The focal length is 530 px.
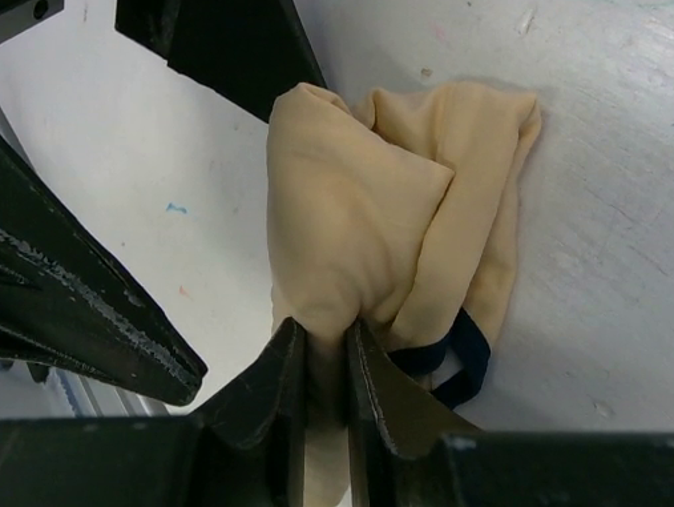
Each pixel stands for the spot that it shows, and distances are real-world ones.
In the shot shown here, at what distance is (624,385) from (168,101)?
20.4 centimetres

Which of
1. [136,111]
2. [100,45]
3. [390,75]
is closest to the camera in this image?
[390,75]

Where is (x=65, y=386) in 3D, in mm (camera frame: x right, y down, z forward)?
(-158, 77, 303)

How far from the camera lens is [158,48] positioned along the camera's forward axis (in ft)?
0.519

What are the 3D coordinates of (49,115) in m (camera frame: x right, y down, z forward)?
(-0.181, -0.087, 0.323)

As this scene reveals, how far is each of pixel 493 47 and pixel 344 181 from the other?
0.168ft

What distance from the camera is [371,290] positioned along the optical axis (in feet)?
0.432

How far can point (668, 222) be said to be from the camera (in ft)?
0.350

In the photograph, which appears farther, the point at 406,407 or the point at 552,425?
the point at 552,425

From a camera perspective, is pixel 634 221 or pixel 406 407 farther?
pixel 634 221

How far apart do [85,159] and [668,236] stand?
28.2 cm

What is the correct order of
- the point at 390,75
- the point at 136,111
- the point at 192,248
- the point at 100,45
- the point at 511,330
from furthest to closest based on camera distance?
the point at 100,45 → the point at 136,111 → the point at 192,248 → the point at 390,75 → the point at 511,330

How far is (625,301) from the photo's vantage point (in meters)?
0.113

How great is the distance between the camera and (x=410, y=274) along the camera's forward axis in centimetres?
13.2

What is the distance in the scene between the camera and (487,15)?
0.130 metres

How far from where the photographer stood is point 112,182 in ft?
0.884

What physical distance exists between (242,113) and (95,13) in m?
0.146

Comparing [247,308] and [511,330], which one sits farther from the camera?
[247,308]

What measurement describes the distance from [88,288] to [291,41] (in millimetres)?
93

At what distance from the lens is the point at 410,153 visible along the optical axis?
125mm

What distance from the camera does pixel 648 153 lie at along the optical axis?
0.108m

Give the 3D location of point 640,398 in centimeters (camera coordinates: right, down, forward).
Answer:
(6.5, 3.1, 11.2)

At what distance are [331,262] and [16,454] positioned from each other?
0.096 metres
